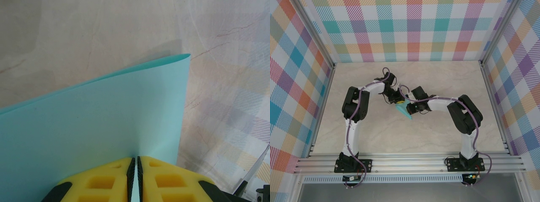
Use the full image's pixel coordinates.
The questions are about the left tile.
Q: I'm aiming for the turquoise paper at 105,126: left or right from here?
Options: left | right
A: left
